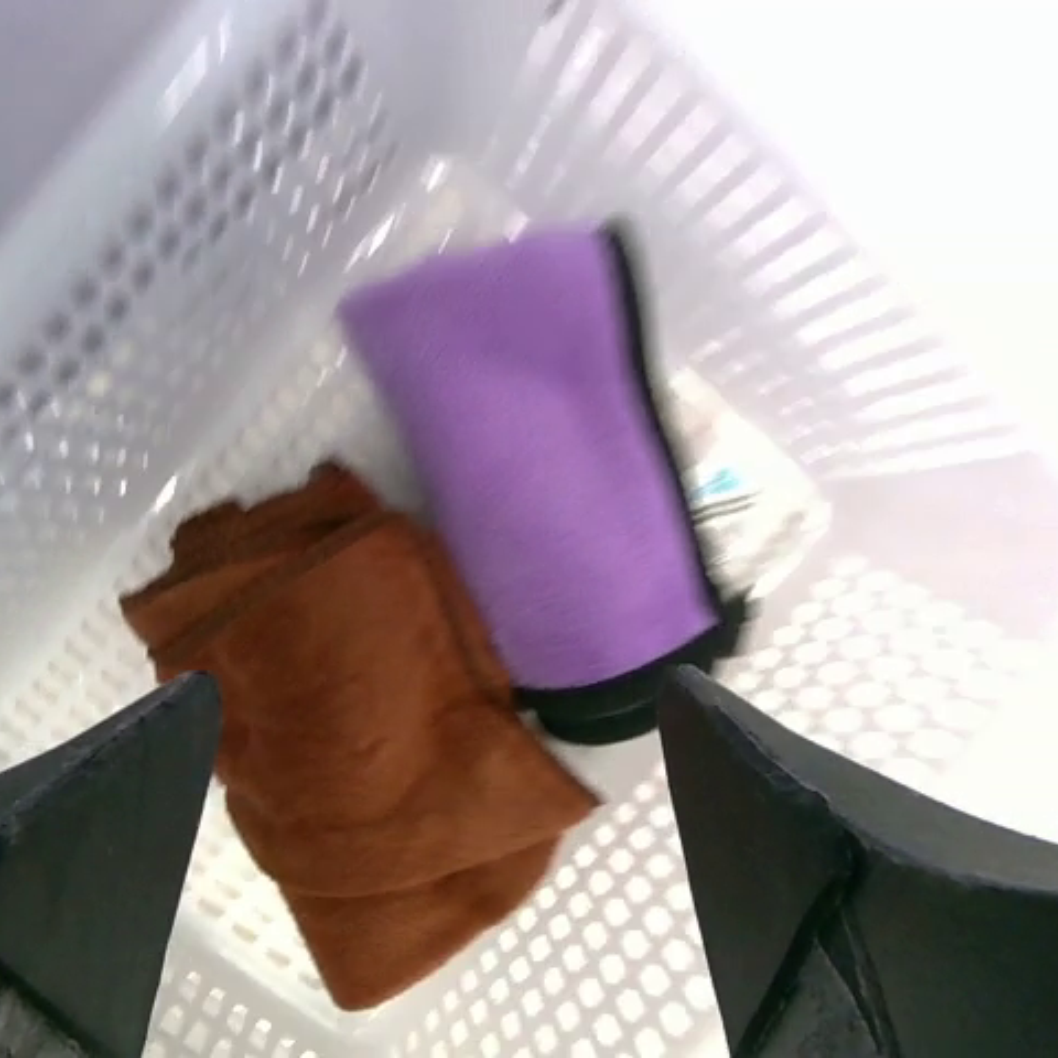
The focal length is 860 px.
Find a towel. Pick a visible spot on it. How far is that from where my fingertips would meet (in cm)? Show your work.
Where the fingertips would meet: at (440, 678), depth ≈ 14.8 cm
Towel: at (397, 799), depth ≈ 24.0 cm
Ahead = object depth − fingertip depth = 24.0 − 14.8 = 9.2 cm
Right of the fingertips ≈ -1.7 cm
Down from the fingertips ≈ 4.9 cm
Distance = √(ahead² + right² + down²) = √(9.2² + (-1.7)² + 4.9²) = 10.6 cm
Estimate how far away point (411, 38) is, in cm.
21.1
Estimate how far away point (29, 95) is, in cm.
27.2
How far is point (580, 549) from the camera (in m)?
0.244
